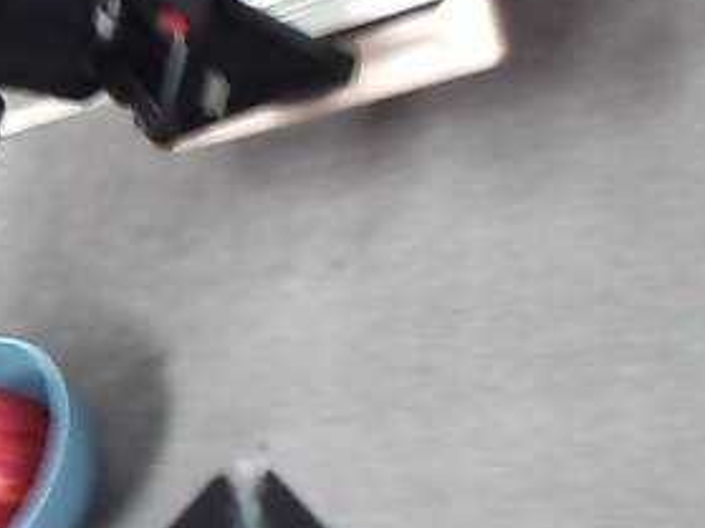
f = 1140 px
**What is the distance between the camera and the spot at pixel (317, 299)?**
20.2 in

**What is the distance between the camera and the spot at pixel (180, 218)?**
22.6 in

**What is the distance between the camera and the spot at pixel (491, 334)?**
18.3 in

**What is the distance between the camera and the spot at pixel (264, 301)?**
20.7 in

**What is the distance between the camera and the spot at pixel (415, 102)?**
21.3 in

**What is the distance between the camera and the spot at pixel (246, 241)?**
21.5 in

